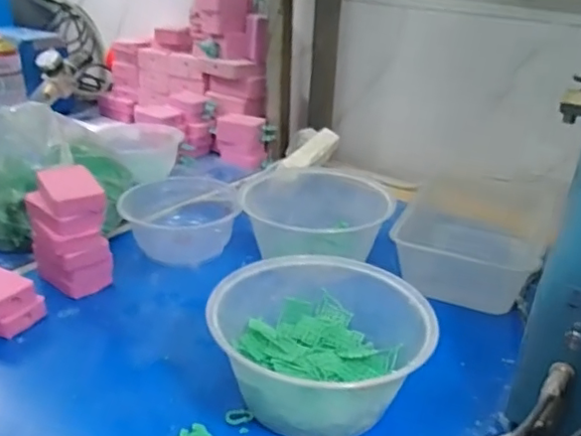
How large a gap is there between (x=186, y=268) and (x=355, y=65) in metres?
0.45

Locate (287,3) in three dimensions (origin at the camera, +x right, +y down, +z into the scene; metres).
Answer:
(-0.004, -0.312, 0.834)

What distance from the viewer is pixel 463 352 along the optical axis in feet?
1.69

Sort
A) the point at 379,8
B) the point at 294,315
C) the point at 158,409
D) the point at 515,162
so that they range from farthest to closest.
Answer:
the point at 379,8 → the point at 515,162 → the point at 294,315 → the point at 158,409

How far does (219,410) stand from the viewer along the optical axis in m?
0.43

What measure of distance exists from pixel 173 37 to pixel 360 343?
0.71 metres

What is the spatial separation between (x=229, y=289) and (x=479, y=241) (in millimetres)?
375

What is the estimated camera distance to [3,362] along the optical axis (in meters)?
0.48

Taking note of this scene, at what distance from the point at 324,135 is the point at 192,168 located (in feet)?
0.71

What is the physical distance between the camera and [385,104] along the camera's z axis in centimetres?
87.7

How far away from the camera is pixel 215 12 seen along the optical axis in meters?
0.90

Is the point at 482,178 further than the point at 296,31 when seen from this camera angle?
No

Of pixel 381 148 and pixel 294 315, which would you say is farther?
pixel 381 148

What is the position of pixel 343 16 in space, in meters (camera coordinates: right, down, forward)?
(0.080, -0.303, 0.861)

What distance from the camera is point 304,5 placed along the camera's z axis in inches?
34.54

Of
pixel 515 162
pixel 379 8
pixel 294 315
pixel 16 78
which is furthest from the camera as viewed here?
pixel 16 78

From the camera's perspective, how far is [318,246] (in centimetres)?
62.1

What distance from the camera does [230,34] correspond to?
91.6 centimetres

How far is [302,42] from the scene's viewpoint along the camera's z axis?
91.3cm

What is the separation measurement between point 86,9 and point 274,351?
993 mm

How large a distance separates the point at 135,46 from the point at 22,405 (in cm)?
77.0

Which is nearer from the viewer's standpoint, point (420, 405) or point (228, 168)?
point (420, 405)

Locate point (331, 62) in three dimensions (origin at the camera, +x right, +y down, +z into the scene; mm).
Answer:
(62, -238, 870)
